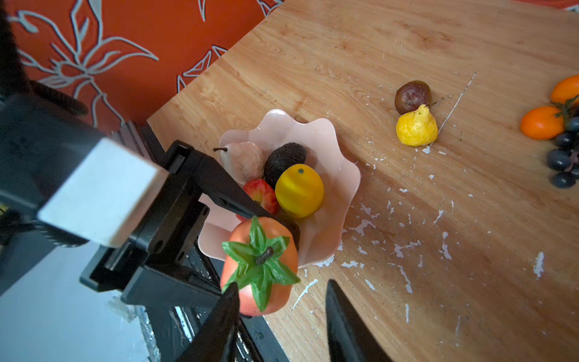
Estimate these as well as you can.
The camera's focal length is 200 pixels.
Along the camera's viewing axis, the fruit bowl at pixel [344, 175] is 288 millimeters out.
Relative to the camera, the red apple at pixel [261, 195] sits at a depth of 290 millimeters.
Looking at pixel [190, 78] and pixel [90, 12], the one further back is pixel [190, 78].
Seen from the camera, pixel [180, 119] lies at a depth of 525 millimeters.
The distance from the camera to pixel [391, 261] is 276 millimeters.
